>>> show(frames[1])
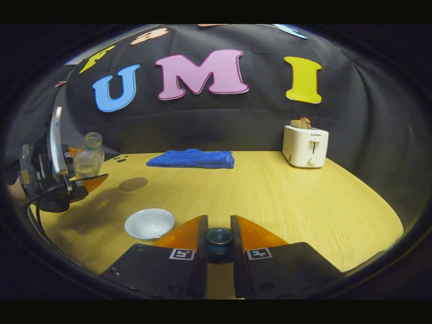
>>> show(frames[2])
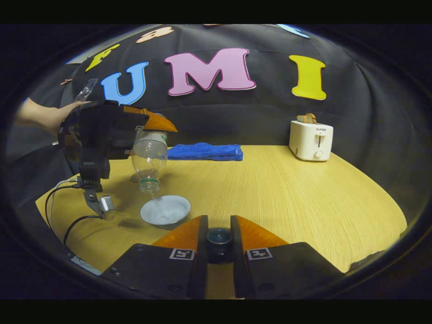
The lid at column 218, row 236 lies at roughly 10.5 centimeters from the camera.
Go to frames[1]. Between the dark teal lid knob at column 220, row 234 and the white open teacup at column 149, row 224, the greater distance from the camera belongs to the white open teacup.
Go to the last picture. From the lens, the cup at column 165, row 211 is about 25.3 centimeters away.
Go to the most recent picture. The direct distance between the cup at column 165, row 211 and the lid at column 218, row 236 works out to 18.3 centimeters.
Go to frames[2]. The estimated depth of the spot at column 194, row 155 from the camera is 57.9 centimeters.
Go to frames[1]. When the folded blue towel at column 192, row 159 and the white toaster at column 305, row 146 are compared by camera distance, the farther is the folded blue towel.
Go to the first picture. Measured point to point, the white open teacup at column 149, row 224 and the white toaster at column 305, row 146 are 53.0 centimeters apart.
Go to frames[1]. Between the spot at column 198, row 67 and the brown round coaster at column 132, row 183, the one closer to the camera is the brown round coaster at column 132, row 183.
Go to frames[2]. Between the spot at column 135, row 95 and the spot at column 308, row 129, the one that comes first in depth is the spot at column 308, row 129.
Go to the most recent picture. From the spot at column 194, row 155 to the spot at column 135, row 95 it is 47.4 centimeters.
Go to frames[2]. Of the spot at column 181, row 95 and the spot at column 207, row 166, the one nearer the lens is the spot at column 207, row 166.
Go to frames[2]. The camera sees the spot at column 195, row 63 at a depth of 52.1 centimeters.
